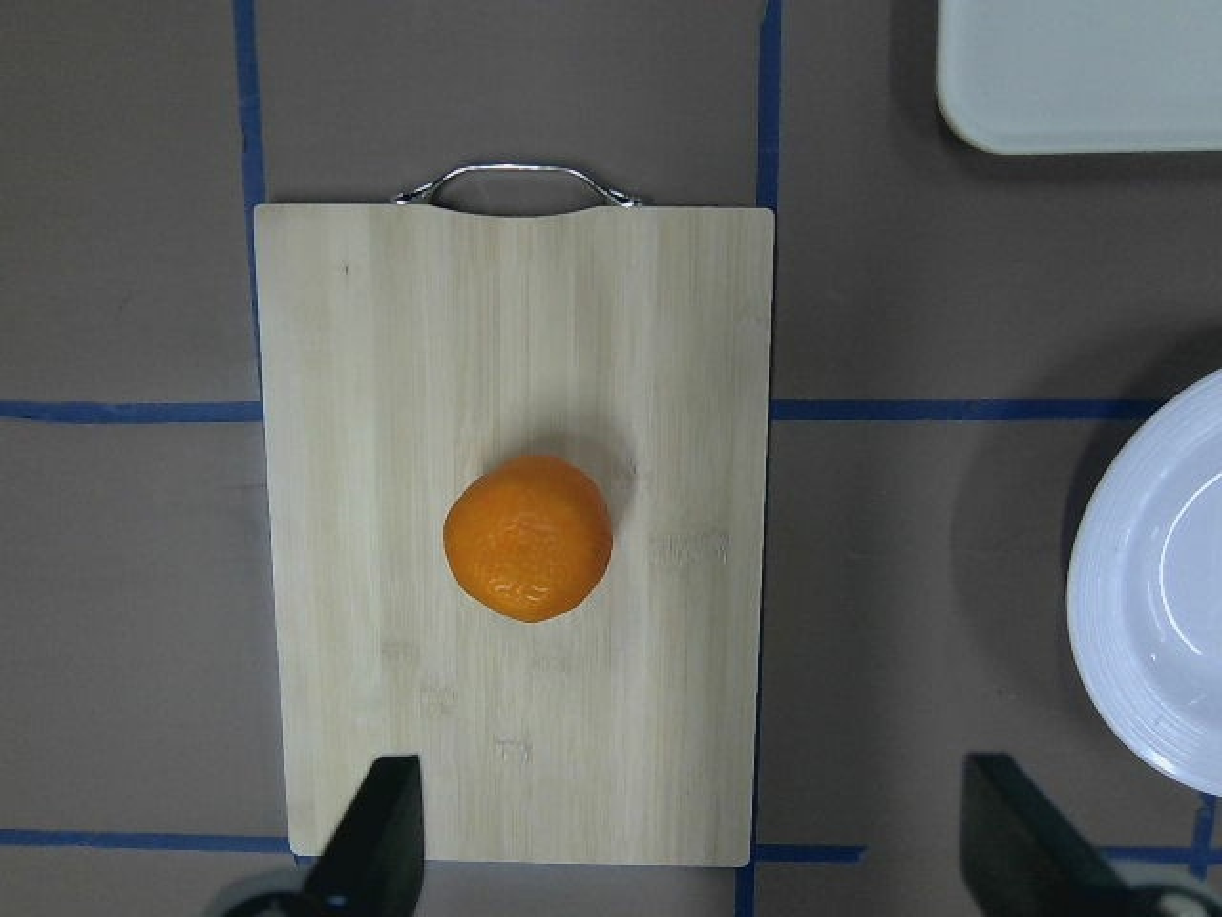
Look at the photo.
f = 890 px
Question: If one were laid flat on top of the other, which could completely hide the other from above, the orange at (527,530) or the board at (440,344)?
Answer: The board.

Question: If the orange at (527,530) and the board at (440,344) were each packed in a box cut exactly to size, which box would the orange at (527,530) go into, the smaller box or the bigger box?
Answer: The smaller box.

